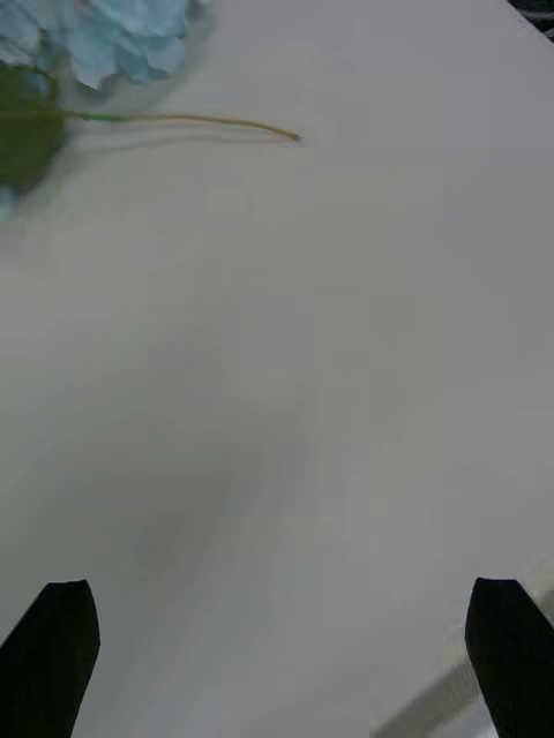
How far is pixel (240, 6) from me, looking through this camera?
[A] 73 cm [B] 21 cm [C] 39 cm
Answer:
[C] 39 cm
Measure pixel (260, 341) to pixel (240, 6), straight line.
[A] 31 cm [B] 54 cm [C] 94 cm [D] 18 cm
Answer:
[A] 31 cm
In the actual world, pixel (170, 692) is how far from pixel (199, 385)?
[A] 42 cm [B] 20 cm
Answer:
[B] 20 cm
In this picture, how far from the camera is pixel (170, 692)?
[A] 9 cm [B] 5 cm [C] 28 cm [D] 16 cm
Answer:
[C] 28 cm
From the camera, how far is pixel (199, 385)?
[A] 19 cm [B] 11 cm [C] 32 cm
Answer:
[C] 32 cm
Please report the distance between the lens and pixel (59, 166).
[A] 155 cm [B] 38 cm [C] 19 cm [D] 77 cm
Answer:
[B] 38 cm
Estimate the camera's range to pixel (260, 341).
[A] 54 cm [B] 12 cm [C] 33 cm [D] 20 cm
Answer:
[C] 33 cm
